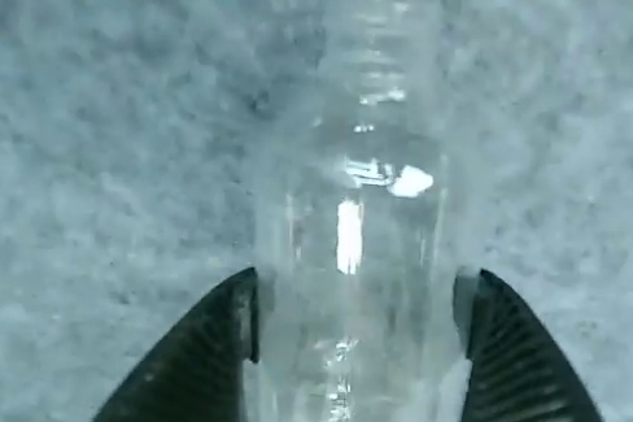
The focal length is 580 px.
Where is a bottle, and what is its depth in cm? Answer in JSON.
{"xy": [357, 187], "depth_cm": 11.7}
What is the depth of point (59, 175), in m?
0.123
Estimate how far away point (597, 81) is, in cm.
11.4
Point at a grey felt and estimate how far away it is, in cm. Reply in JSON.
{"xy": [138, 5], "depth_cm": 10.9}
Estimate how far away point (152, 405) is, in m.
0.081
